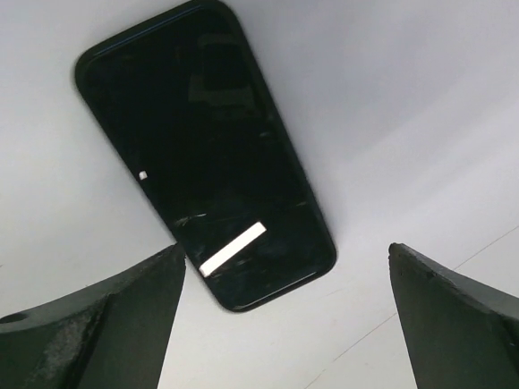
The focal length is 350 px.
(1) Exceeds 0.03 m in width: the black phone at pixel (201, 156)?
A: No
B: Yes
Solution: B
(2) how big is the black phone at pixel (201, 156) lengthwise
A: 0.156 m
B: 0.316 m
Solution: A
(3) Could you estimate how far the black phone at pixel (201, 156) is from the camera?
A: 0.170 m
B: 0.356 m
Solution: A
